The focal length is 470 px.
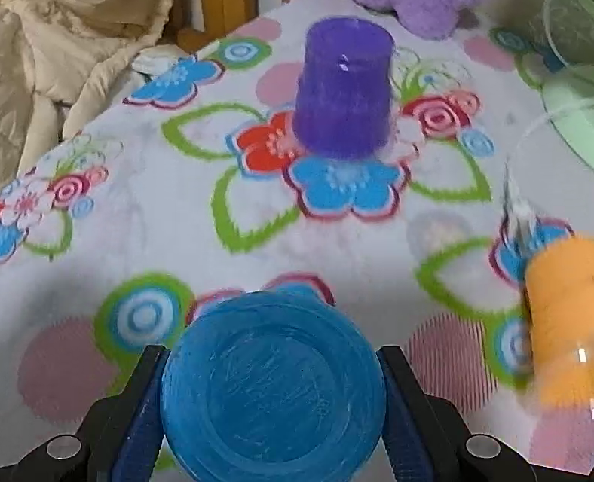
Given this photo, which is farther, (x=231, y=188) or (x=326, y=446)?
(x=231, y=188)

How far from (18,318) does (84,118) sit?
0.328 meters

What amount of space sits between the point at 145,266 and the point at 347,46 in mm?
171

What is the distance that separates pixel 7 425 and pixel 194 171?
7.59 inches

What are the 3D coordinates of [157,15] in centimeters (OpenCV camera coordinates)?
(-21.6, -35.8, 64.9)

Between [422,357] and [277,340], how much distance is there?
0.467ft

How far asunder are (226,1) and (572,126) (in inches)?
20.17

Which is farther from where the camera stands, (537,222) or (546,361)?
(537,222)

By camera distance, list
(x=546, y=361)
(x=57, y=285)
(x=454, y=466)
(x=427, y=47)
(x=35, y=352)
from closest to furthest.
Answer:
1. (x=454, y=466)
2. (x=546, y=361)
3. (x=35, y=352)
4. (x=57, y=285)
5. (x=427, y=47)

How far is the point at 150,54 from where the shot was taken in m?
0.622

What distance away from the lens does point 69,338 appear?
0.224m

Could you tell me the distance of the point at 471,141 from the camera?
12.75 inches

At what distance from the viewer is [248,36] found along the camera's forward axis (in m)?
0.395

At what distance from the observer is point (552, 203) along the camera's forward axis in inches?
11.56

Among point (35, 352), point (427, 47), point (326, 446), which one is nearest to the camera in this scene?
point (326, 446)

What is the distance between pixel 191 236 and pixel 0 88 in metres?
0.309

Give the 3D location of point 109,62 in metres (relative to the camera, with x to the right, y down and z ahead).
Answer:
(-0.253, -0.245, 0.562)

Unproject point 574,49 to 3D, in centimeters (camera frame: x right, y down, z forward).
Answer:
(30.4, -20.6, 40.8)

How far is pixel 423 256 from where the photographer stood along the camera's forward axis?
0.263m

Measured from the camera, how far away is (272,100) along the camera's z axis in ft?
1.114

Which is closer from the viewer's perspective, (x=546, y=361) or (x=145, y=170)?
(x=546, y=361)

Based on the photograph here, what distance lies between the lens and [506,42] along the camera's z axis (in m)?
0.421

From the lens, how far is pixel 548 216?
0.939 ft
